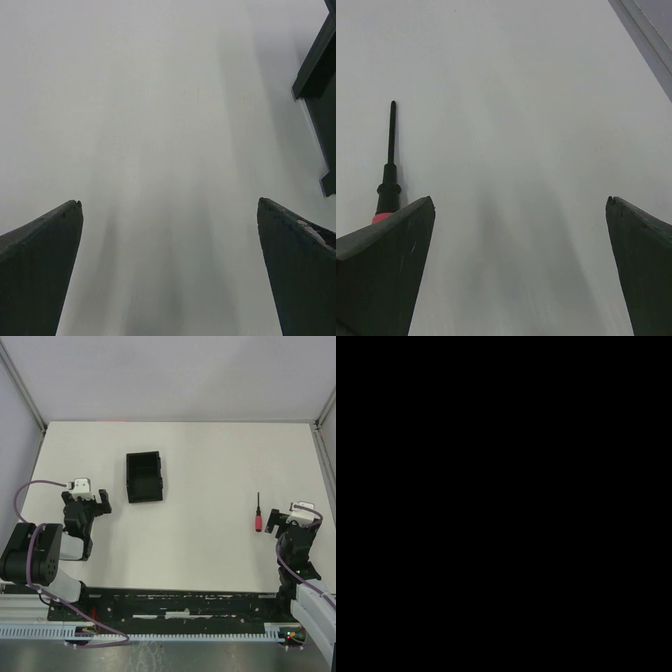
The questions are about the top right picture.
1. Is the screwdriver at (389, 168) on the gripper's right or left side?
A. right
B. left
B
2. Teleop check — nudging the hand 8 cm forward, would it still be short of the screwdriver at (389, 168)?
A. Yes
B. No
B
